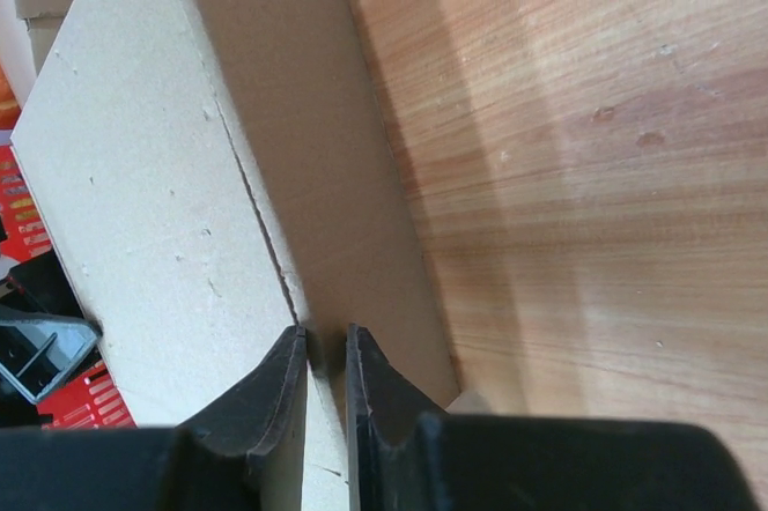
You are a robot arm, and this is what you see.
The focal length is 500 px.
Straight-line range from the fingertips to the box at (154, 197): 0.090 metres.
